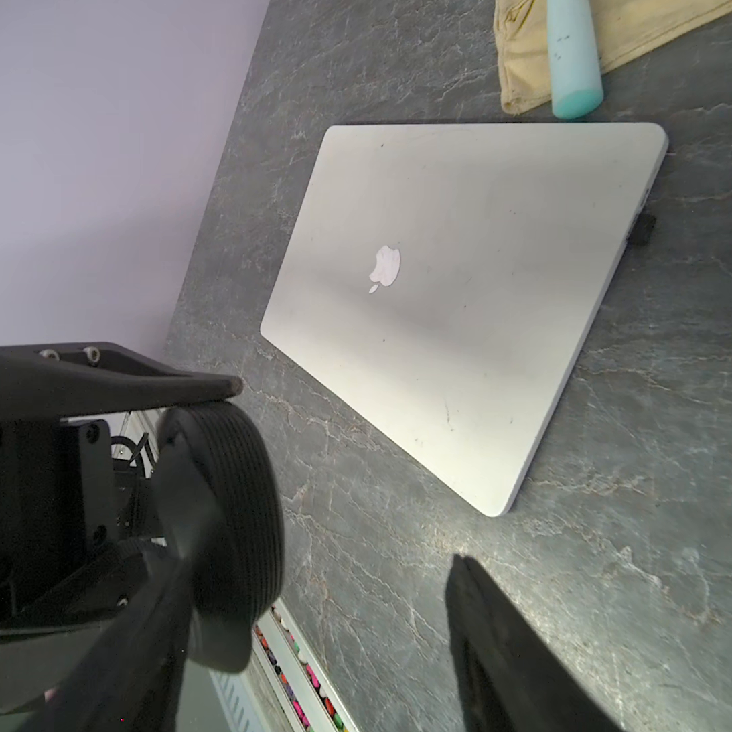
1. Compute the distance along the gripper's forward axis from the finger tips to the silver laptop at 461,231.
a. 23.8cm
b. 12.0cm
a.
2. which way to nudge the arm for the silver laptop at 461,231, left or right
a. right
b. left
a.
